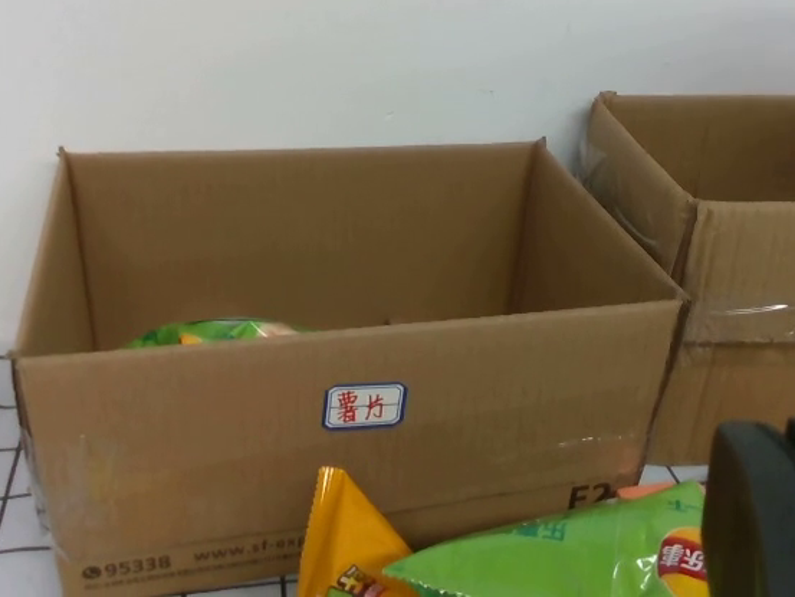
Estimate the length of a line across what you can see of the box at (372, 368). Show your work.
True size ~ 30.5 cm
Edges: (16, 376), (666, 363)
Size in pixels = sqrt((666 - 16)**2 + (376 - 363)**2) = 650 px
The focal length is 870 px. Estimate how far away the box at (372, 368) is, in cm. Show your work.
Distance from the camera = focal length * true size / size in pixels = 870 * 30.5 / 650 = 40.8 cm
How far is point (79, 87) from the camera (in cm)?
52.8
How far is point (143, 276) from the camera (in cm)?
56.8
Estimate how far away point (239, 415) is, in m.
0.386
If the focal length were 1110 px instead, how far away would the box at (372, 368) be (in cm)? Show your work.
Distance from the camera = focal length * true size / size in pixels = 1110 * 30.5 / 650 = 52.1 cm
